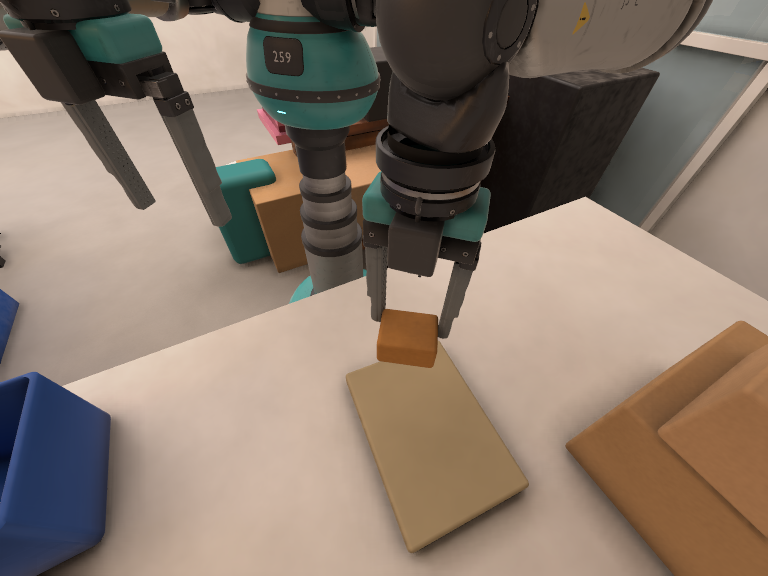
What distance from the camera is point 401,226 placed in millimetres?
186

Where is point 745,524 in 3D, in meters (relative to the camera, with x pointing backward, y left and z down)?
(-0.253, -0.295, 0.193)

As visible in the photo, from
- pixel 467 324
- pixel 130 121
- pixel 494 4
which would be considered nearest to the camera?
pixel 494 4

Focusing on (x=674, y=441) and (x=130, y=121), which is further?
(x=130, y=121)

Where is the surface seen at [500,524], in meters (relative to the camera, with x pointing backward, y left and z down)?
(-0.360, -0.135, 0.275)

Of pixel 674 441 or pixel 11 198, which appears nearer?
pixel 674 441

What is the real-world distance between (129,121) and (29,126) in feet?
2.738

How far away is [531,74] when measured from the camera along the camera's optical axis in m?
0.172

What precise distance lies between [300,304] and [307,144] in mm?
304

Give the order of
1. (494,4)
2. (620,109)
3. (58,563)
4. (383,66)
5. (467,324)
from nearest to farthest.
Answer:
(494,4)
(58,563)
(467,324)
(383,66)
(620,109)

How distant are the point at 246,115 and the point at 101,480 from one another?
11.611 feet

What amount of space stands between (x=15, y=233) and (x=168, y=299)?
3.989 ft

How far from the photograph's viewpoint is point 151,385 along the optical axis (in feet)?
1.523

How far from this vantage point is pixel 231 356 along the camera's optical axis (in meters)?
0.499

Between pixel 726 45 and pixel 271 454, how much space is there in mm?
1905

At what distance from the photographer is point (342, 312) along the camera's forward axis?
0.563m

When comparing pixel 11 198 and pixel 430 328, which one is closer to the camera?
pixel 430 328

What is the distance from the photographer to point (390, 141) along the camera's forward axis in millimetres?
174

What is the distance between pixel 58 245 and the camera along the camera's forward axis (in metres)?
1.750

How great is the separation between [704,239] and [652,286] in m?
1.212

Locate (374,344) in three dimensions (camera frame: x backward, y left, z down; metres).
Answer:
(-0.519, 0.016, 0.095)

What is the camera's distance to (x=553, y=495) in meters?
0.380

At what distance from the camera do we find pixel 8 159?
2.414m
